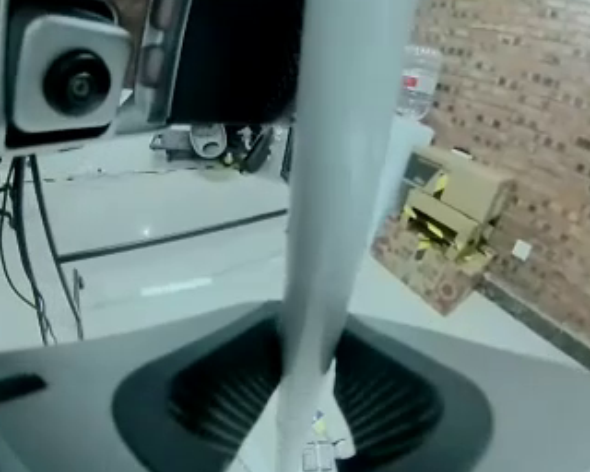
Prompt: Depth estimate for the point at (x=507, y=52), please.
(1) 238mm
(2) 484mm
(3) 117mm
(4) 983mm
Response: (4)

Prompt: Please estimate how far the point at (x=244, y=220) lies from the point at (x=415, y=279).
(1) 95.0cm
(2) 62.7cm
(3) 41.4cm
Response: (1)

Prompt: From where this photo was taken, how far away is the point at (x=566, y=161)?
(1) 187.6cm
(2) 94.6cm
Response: (2)

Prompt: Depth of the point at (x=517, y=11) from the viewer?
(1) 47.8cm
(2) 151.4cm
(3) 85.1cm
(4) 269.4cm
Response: (3)

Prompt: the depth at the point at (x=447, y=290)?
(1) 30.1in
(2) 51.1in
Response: (2)

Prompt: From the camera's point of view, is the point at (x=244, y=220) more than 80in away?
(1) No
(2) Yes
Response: (1)

